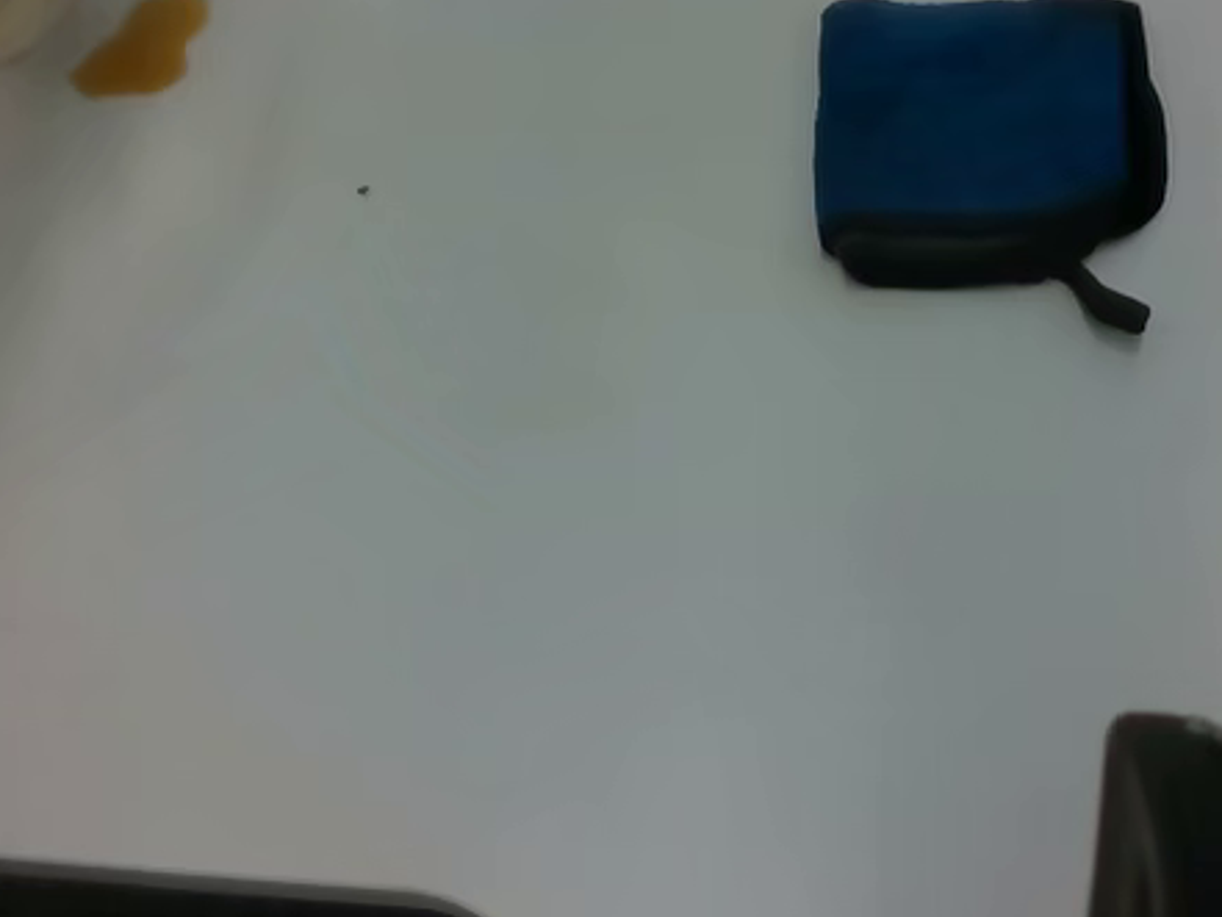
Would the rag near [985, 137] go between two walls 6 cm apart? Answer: no
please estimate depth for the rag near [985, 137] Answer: around 575 mm
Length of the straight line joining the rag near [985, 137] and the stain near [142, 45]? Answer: around 314 mm
